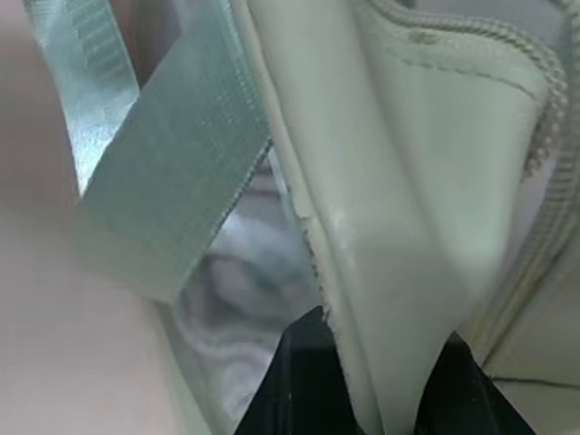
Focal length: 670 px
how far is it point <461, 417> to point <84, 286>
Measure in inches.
6.7 in
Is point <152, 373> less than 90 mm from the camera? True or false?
False
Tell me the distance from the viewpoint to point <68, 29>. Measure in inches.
6.0 in
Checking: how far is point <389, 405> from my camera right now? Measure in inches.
2.6 in
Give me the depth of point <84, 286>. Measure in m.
0.214 m
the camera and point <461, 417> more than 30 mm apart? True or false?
True
